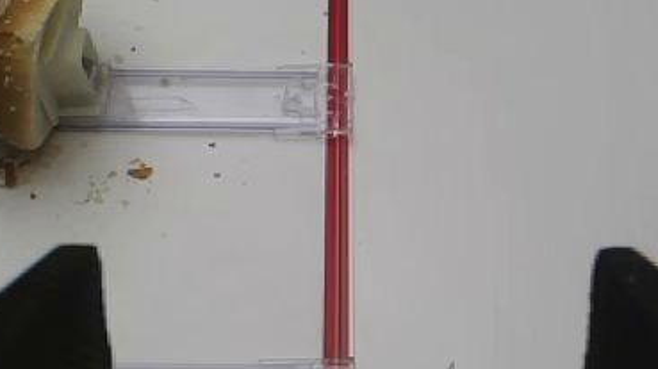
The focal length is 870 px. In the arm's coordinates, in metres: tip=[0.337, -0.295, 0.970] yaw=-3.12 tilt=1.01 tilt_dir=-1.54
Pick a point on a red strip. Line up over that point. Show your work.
Red strip: at (337, 148)
Going straight down, the gripper lands: below the image
Error right in the image ≈ -0.006 m
Error up in the image ≈ 0.163 m
Image right, in the arm's axes = (cos(yaw), sin(yaw)) = (cos(-3.12), sin(-3.12)) = (-1.000, -0.022)
Image up, in the arm's axes = (-sin(yaw), cos(yaw)) = (0.022, -1.000)
Move = error right × image right + error up × image up = -0.006 × (-1.000, -0.022) + 0.163 × (0.022, -1.000) = (0.010, -0.163) m
Goal = tip + move = (0.337, -0.295) + (0.010, -0.163) = (0.347, -0.458) m
Length of the move = √(0.010² + (-0.163)²) = 0.163 m
Lined up before the move (within 0.02 m)? 0.163 ≥ 0.02, so no
